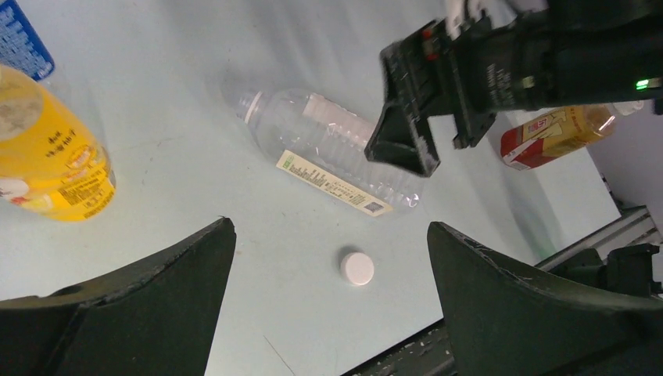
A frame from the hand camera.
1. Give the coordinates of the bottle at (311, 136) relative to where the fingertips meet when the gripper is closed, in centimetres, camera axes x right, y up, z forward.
(-2.2, 7.5, 22.1)
